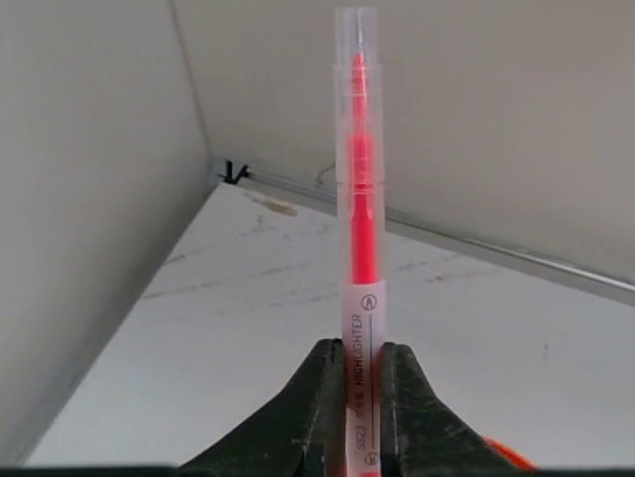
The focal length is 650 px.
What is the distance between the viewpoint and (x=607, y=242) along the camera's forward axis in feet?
1.598

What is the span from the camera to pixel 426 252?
0.510 meters

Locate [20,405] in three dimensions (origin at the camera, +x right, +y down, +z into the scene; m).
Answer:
(-0.191, 0.108, 0.432)

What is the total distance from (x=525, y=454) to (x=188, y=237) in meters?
0.298

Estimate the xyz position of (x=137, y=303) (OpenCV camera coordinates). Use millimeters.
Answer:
(-128, 47, 476)

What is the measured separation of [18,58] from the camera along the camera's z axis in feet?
1.216

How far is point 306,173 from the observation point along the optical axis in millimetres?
568

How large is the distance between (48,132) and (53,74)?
0.109 feet

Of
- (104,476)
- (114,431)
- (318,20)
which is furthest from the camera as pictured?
(318,20)

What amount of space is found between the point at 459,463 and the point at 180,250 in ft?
1.474

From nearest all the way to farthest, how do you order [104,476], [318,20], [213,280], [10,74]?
[104,476] → [10,74] → [318,20] → [213,280]

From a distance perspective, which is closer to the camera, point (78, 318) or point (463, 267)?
point (78, 318)

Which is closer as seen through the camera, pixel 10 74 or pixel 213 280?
pixel 10 74

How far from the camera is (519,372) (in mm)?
439

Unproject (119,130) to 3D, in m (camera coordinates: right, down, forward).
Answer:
(-0.135, -0.073, 0.468)

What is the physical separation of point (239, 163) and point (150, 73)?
0.423 feet

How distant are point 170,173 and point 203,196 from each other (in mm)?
57

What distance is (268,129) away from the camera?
0.548 m

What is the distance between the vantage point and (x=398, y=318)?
0.470 m

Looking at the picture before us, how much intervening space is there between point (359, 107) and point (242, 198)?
0.428 metres

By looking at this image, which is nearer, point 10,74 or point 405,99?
point 10,74

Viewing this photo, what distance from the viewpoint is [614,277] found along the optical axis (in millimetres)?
503

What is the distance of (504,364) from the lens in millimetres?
443
